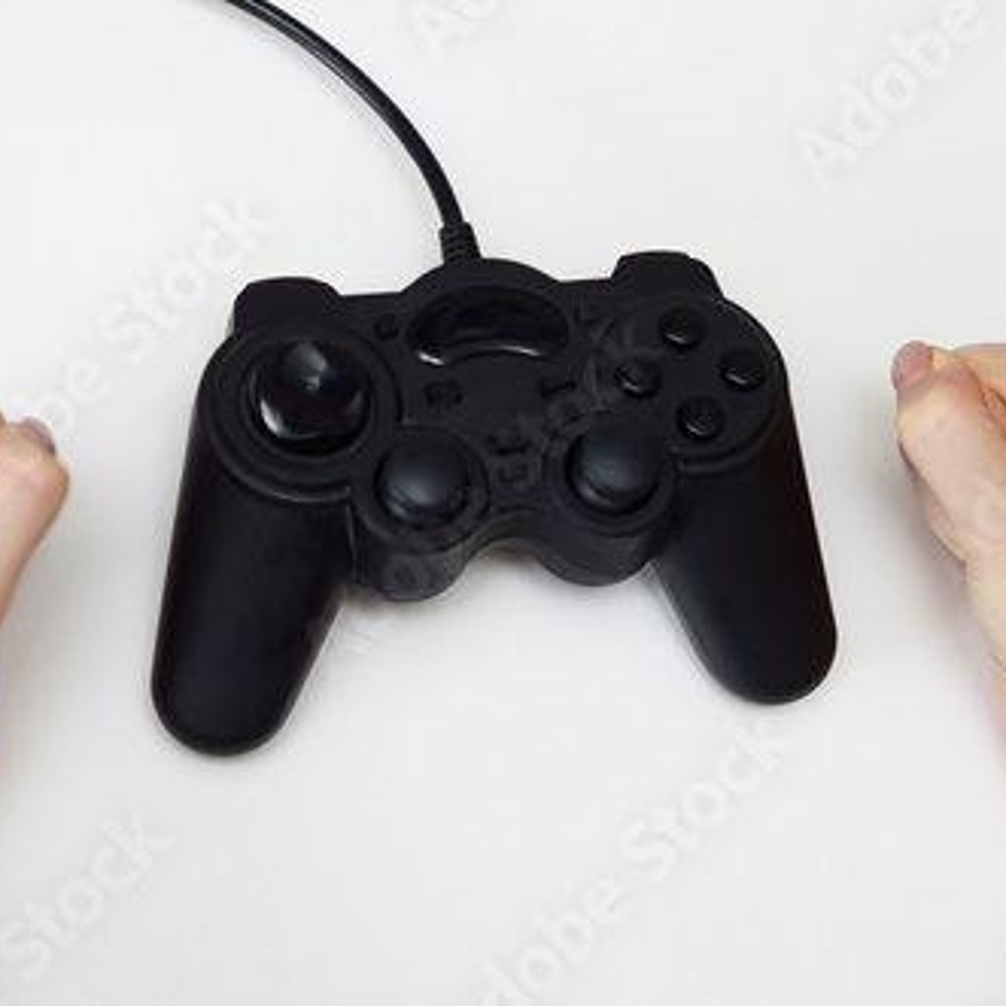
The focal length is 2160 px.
(1) Let me check the distance from the spot at (463, 469) to the black game controller at (481, 472). Report lengths in centimeters. Digits only.
Solution: 0.7
(2) How far away from the viewer does the black game controller sit? Report lengths in centimeters. Digits only.
Solution: 50.7
(3) Determine whether the spot at (463, 469) is positioned farther from the camera than the spot at (803, 189). Return a boolean.
Solution: false
(4) Not the pixel distance, the real one: how far is the spot at (22, 259) from the spot at (803, 189)? Report lengths in centimeters. Digits only.
Solution: 21.8
(5) how far away is the spot at (22, 259) from the camera in this shot
Report lengths in centimeters. Digits only.
Solution: 56.5
(6) depth from camera for the spot at (399, 247)
Report lengths in centimeters. Digits only.
Solution: 58.1
